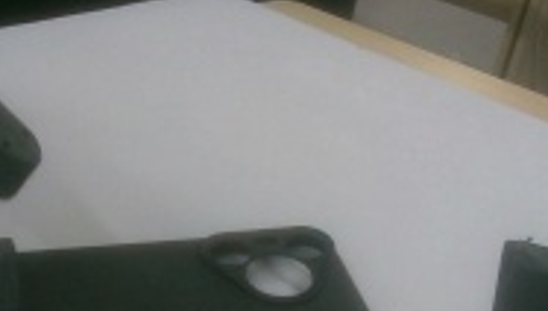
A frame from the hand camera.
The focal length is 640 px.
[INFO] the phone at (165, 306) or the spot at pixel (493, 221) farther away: spot at pixel (493, 221)
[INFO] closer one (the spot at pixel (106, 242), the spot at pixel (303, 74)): spot at pixel (106, 242)
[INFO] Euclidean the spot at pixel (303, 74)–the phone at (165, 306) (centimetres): 29
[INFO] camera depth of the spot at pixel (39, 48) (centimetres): 51
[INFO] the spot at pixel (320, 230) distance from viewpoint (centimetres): 31
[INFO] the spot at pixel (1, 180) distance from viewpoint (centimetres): 21
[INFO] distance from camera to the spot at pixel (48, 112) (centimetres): 41
